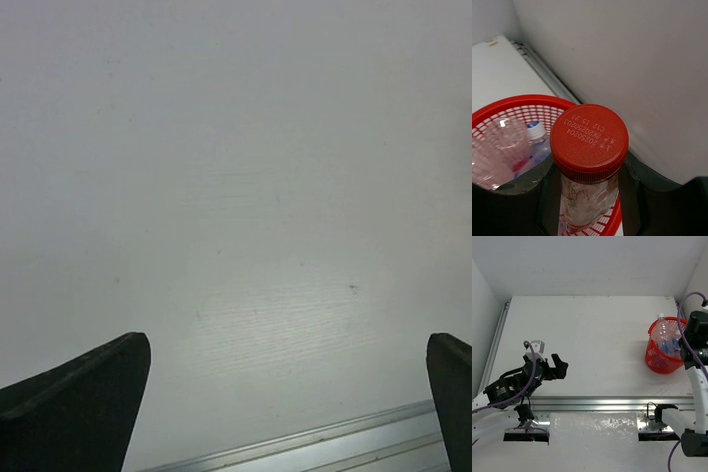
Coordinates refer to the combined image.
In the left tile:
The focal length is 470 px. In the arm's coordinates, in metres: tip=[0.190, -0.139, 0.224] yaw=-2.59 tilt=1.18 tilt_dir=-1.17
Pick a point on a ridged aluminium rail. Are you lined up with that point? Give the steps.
Ridged aluminium rail: at (314, 457)
Spot straight below the gripper: (200, 387)
Gap right in the image ≈ 0.096 m
Gap up in the image ≈ -0.056 m
Image right, in the arm's axes = (cos(yaw), sin(yaw)) = (cos(-2.59), sin(-2.59)) = (-0.852, -0.524)
Image up, in the arm's axes = (-sin(yaw), cos(yaw)) = (0.524, -0.852)
Move = gap right × image right + gap up × image up = 0.096 × (-0.852, -0.524) + (-0.056) × (0.524, -0.852) = (-0.111, -0.003) m
Target = tip + move = (0.190, -0.139) + (-0.111, -0.003) = (0.079, -0.142) m
Distance to move = √((-0.111)² + (-0.003)²) = 0.111 m
Lined up (within 0.02 m)? 0.111 ≥ 0.02, so no
